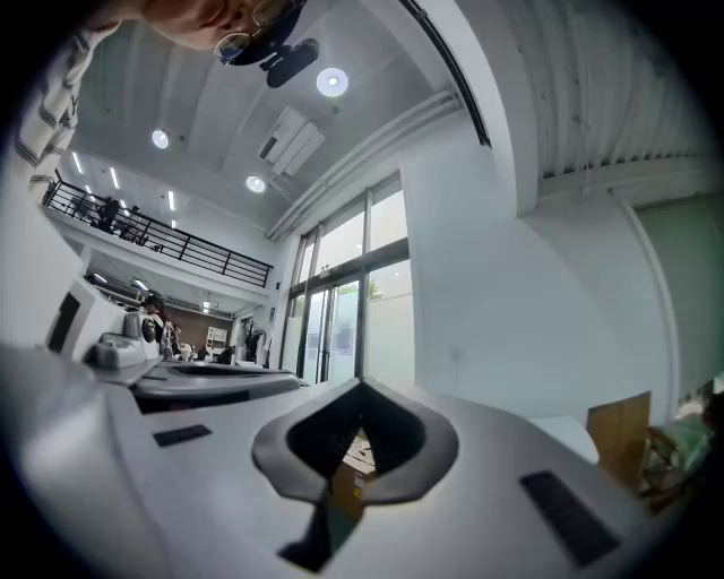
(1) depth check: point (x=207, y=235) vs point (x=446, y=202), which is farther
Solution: point (x=207, y=235)
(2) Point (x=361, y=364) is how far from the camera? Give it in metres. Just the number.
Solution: 2.28
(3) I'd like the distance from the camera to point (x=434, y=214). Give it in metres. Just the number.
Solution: 1.81
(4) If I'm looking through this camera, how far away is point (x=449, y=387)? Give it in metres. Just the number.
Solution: 1.23
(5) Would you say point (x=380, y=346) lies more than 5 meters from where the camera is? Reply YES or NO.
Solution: NO
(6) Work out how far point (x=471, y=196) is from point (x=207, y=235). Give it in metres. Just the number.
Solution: 6.24
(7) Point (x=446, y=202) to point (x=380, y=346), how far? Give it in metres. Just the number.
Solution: 1.97
